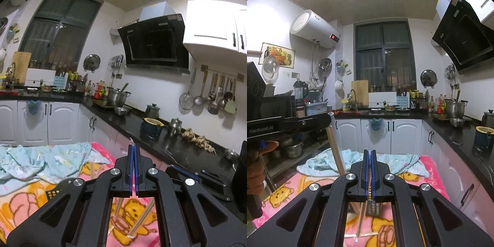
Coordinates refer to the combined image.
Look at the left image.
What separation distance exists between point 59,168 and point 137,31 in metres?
1.398

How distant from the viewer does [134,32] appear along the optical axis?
101.9 centimetres

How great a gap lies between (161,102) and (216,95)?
0.575m

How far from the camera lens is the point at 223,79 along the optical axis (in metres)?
0.659

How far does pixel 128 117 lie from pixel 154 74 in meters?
0.620

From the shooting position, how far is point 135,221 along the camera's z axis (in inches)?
12.78

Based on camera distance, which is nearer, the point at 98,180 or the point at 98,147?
the point at 98,180

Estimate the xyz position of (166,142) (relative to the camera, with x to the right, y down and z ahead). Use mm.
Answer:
(268, 119, 698)

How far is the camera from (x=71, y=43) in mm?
1494

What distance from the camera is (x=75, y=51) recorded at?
158.6 centimetres

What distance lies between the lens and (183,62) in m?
0.843

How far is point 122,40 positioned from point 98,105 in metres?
0.914

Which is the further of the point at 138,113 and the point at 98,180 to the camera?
the point at 138,113

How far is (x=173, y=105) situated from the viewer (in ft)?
3.533

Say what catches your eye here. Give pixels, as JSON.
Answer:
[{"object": "basket", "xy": [53, 193]}]

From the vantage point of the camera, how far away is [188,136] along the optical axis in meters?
0.786

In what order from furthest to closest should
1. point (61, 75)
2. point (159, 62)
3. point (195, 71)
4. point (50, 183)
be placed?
point (61, 75)
point (159, 62)
point (195, 71)
point (50, 183)

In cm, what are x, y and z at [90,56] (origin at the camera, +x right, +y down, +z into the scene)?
(-56.2, -108.9, 165.6)
